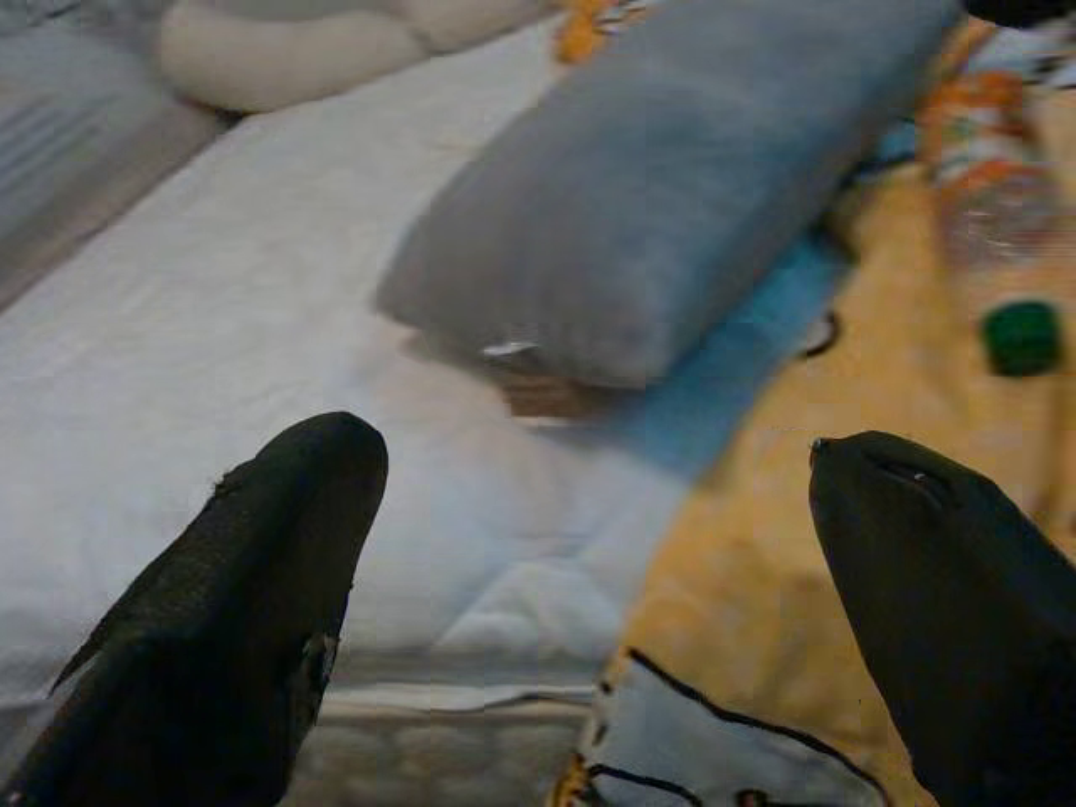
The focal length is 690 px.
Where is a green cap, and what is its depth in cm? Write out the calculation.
Location: (1021, 338)
Edges: (1017, 303), (1025, 375)
Apparent size = √((1025 − 1017)² + (375 − 303)²) = 72 px
True size ≈ 3.2 cm
Depth = focal length × true size ÷ apparent size = 690 × 3.2 ÷ 72 = 30.7 cm
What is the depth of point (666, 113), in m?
0.35
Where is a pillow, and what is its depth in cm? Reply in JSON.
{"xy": [675, 167], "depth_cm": 34.2}
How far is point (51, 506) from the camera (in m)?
0.54
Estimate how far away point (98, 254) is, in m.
0.98
